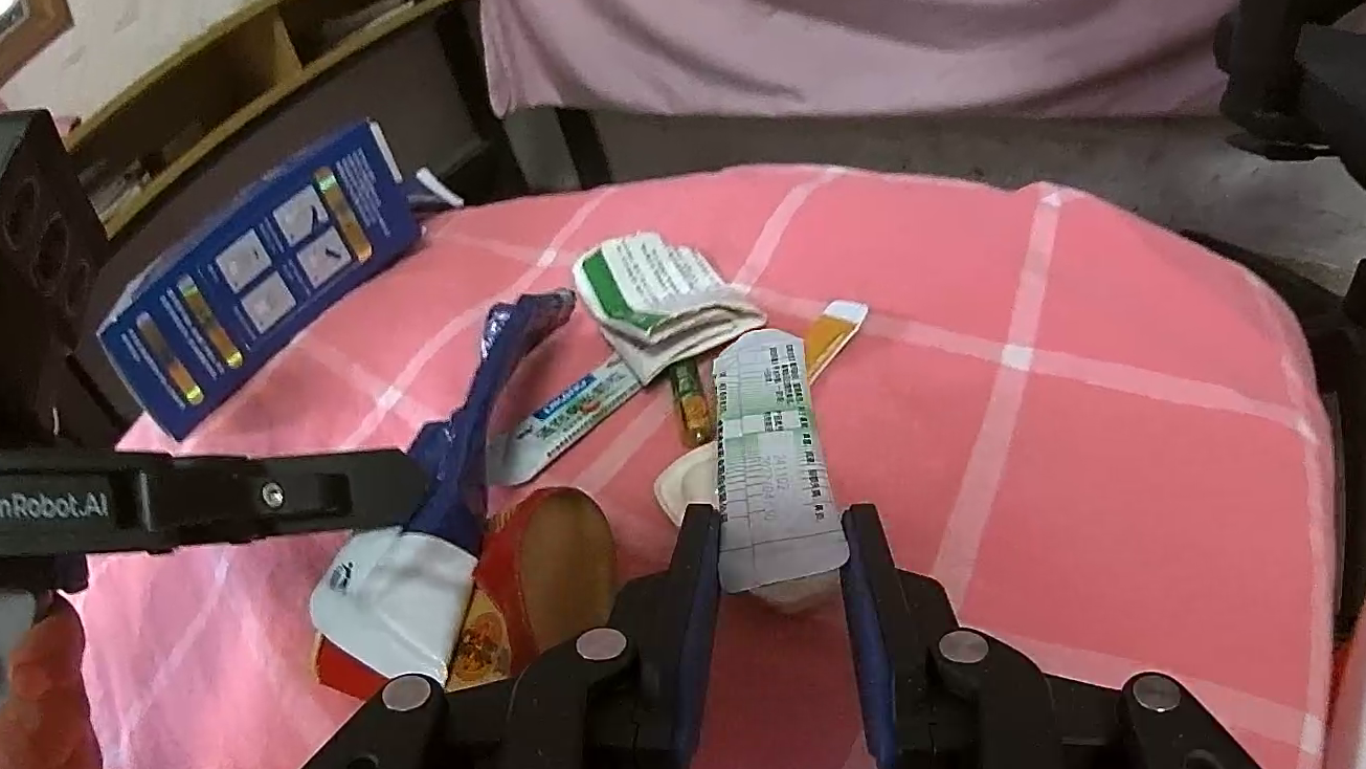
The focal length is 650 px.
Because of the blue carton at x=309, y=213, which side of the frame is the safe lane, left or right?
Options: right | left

right

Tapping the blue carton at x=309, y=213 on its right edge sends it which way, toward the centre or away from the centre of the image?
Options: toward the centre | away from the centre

away from the centre

